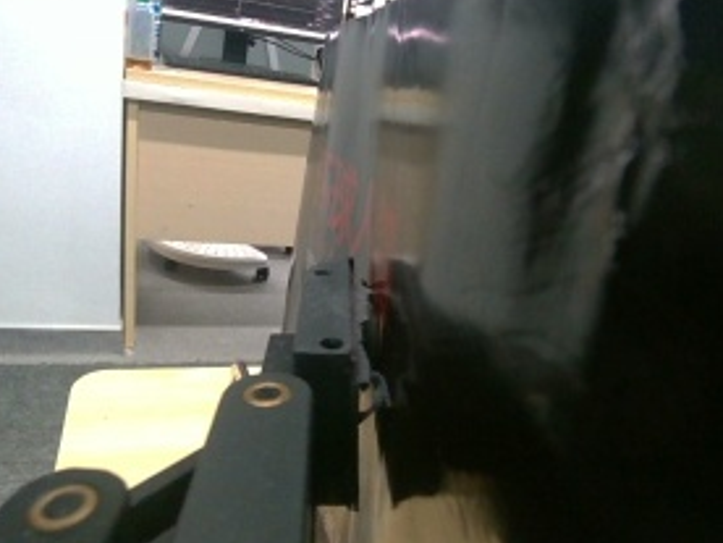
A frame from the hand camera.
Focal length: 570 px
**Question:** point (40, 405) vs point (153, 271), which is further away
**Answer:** Point (153, 271).

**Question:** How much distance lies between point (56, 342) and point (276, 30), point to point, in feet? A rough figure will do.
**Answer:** 4 ft.

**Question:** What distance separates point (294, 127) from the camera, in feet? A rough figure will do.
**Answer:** 5 ft.

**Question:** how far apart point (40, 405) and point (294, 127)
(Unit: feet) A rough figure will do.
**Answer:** 3 ft.

